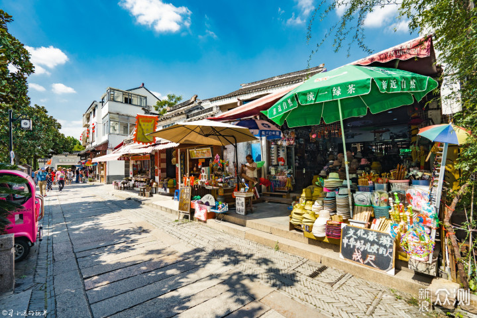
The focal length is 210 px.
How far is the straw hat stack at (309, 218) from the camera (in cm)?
466.0
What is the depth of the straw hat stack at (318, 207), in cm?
469.1
